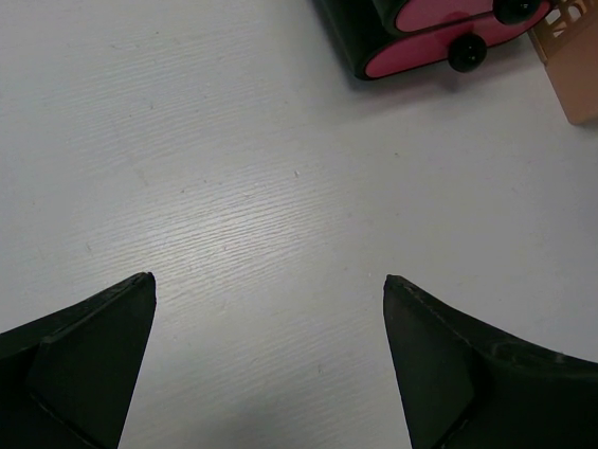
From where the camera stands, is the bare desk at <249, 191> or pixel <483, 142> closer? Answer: The bare desk at <249, 191>.
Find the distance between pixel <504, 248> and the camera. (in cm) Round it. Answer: 36 cm.
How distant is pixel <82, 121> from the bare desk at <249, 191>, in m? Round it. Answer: 0.14 m.
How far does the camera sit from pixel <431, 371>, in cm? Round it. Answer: 10 cm.
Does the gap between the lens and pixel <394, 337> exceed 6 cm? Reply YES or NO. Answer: YES.
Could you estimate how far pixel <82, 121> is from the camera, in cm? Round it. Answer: 31 cm.
